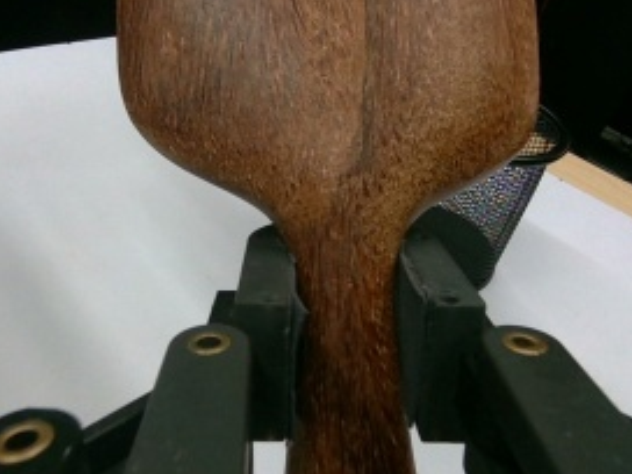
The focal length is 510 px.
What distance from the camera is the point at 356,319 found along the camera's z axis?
85 millimetres

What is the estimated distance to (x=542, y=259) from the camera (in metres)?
0.339

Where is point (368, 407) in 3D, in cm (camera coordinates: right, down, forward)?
(0.8, 2.8, 8.2)

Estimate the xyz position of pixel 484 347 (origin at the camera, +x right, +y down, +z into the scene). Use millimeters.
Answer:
(23, 15, 70)

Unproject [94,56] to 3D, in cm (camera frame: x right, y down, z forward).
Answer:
(-21.0, -17.0, 46.6)

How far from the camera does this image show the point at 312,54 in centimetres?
8.7

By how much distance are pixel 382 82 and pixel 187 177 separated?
280 millimetres

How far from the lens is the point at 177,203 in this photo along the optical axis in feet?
1.070

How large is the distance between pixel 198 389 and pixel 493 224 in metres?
0.236

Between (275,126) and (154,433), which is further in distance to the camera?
(275,126)

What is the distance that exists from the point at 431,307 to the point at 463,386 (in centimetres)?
1.3

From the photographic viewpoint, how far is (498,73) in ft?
0.297

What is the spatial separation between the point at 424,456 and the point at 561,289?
0.156 metres

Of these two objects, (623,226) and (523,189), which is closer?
(523,189)

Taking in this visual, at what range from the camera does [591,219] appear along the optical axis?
385 mm

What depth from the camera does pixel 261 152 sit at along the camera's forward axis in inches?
3.46

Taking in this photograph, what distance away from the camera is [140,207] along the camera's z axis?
0.317 metres

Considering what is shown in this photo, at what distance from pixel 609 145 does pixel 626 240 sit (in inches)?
66.70

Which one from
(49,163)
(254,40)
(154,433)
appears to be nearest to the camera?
(154,433)

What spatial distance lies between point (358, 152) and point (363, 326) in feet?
0.098

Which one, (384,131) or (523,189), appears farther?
(523,189)

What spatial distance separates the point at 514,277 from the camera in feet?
1.054

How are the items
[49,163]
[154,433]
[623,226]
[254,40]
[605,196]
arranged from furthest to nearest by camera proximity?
[605,196] → [623,226] → [49,163] → [254,40] → [154,433]
